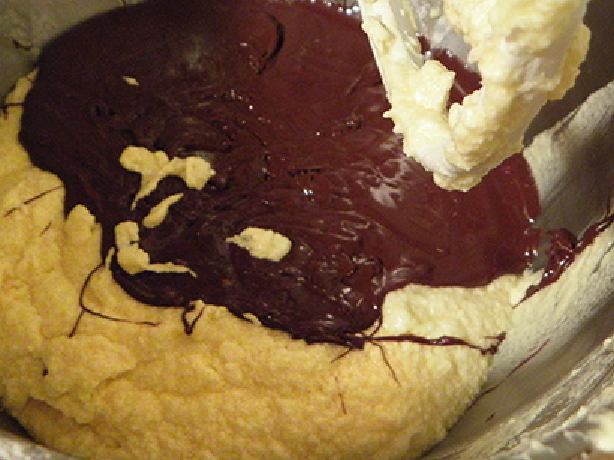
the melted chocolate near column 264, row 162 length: 14.0 cm.
